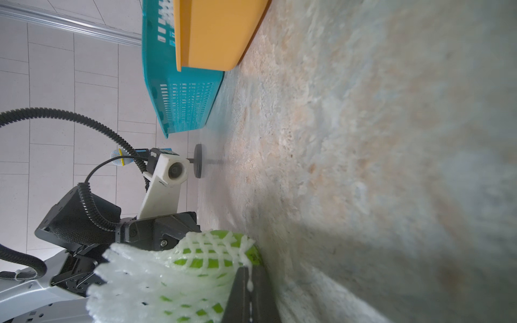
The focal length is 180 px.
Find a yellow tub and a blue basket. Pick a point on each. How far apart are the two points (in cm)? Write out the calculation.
Yellow tub: at (214, 26), depth ~ 13.8 cm
Blue basket: at (182, 92), depth ~ 28.9 cm
Offset in the image plane ~ 8.3 cm
Depth offset = 28.9 - 13.8 = 15.1 cm
Straight-line distance = sqrt(offset in the image plane**2 + depth offset**2) = sqrt(8.3**2 + 15.1**2) = 17.2 cm
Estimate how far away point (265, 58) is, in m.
0.144
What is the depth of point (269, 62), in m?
0.138
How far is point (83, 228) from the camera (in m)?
0.226
